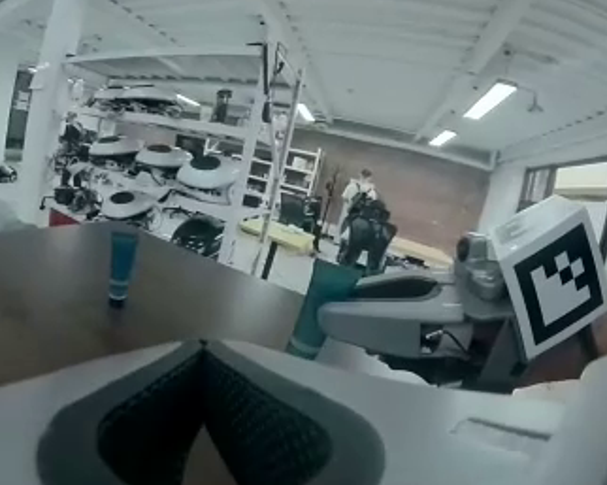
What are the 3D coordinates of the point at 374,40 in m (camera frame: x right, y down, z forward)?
(0.872, -2.041, 2.675)

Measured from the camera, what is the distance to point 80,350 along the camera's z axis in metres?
0.233

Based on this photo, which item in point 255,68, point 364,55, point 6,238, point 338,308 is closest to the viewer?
point 338,308

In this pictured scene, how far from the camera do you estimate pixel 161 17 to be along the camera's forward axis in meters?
2.478

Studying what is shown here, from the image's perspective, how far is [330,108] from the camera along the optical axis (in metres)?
4.720

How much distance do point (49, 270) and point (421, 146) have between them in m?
5.260

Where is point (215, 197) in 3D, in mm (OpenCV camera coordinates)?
(-452, -237, 1437)

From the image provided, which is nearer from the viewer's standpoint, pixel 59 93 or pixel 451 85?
pixel 59 93

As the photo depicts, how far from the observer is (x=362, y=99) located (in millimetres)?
4489

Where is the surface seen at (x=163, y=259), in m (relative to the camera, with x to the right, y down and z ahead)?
(-0.284, 0.041, 0.539)

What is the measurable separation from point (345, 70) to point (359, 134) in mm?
1350

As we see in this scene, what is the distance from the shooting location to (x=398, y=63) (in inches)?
121.17

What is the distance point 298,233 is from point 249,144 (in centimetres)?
151.0

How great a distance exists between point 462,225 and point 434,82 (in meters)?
2.378

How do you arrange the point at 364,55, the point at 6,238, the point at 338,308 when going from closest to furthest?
the point at 338,308
the point at 6,238
the point at 364,55

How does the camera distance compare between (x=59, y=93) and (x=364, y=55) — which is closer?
(x=59, y=93)

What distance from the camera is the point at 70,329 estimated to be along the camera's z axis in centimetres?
25.1

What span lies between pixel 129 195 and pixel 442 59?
3348 mm

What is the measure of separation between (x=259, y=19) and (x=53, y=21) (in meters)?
2.058

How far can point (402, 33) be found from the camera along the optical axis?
2.410m

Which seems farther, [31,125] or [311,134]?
[311,134]

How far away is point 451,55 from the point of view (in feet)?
8.574

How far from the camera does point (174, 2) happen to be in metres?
2.157
